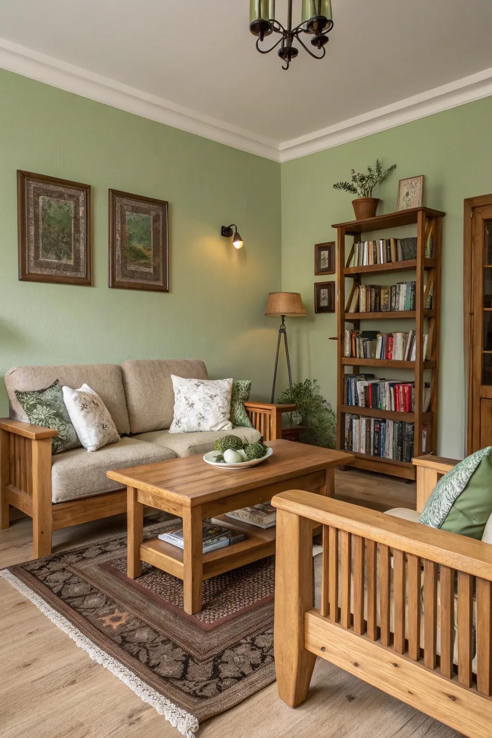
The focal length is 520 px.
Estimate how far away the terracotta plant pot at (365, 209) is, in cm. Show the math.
Endpoints: (351, 203), (379, 203)
Actual span ≈ 21.7 cm
Span in the image = 379 − 351 = 28 px
Distance = focal length × actual span ÷ span in the image = 520 × 21.7 ÷ 28 = 403.0 cm
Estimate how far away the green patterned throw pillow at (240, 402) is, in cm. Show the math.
Endpoints: (240, 380), (241, 427)
Actual span ≈ 34.3 cm
Span in the image = √((241 − 240)² + (427 − 380)²) = 47 px
Distance = focal length × actual span ÷ span in the image = 520 × 34.3 ÷ 47 = 379.5 cm
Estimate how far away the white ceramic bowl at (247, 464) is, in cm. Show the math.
Endpoints: (203, 458), (272, 454)
Actual span ≈ 32.8 cm
Span in the image = √((272 − 203)² + (458 − 454)²) = 69 px
Distance = focal length × actual span ÷ span in the image = 520 × 32.8 ÷ 69 = 247.2 cm
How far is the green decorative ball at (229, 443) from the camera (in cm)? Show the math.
Endpoints: (214, 446), (242, 442)
Actual span ≈ 13.9 cm
Span in the image = √((242 − 214)² + (446 − 442)²) = 28 px
Distance = focal length × actual span ÷ span in the image = 520 × 13.9 ÷ 28 = 258.1 cm
